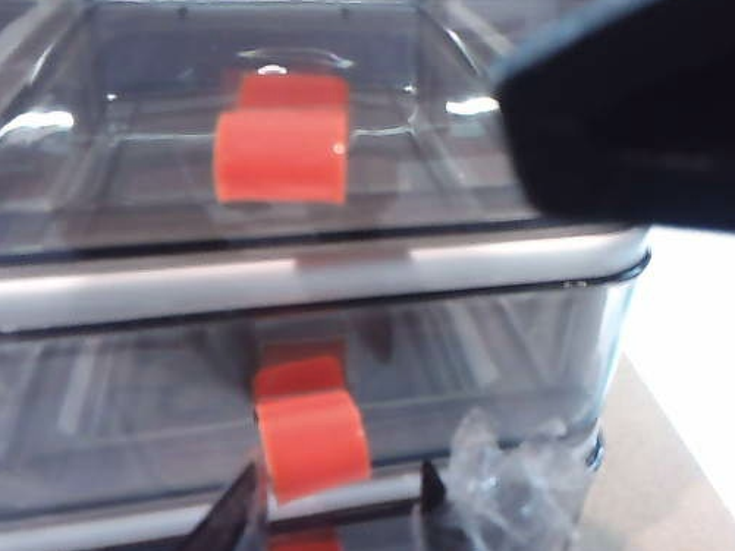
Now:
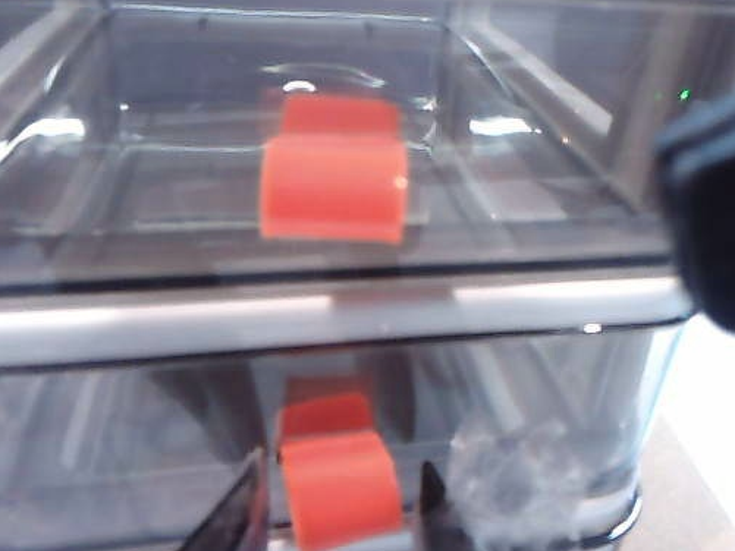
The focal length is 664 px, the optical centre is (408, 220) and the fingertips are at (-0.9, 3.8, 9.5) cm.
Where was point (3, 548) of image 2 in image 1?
[6, 508]
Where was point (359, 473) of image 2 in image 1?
[331, 429]
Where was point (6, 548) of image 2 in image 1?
[9, 508]
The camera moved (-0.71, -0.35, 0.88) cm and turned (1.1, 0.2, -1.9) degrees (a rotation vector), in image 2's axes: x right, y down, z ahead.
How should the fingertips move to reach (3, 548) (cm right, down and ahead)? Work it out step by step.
Match in image 1: (6, 508)
Lens distortion: small
Corrected for the turn = (6, 508) rotated by (-1.1, -0.2, 1.9) degrees = (-10, 510)
Shift in y = 510 - 548 = -38 px
Pixels from centre = 510 - 220 = 290 px
Depth = (focal length * move down - pixels from centre * move ahead) / shift = (664 * (-0.35) - 290 * 0.88) / (-38) = (-232.4 - 255.2) / (-38) = -487.6 / (-38) = 12.8 cm
Right of the camera = (x - centre x) * depth / focal length = (3 - 408) * 12.8 / 664 = -7.8 cm
Down from the camera = (y - centre y) * depth / focal length = (548 - 220) * 12.8 / 664 = 6.3 cm
Offset = (right, down, depth) - fingertips = (-7.8, 6.3, 12.8) - (-0.9, 3.8, 9.5) = (-6.9, 2.5, 3.3) cm
Is that point where the fingertips would close? no
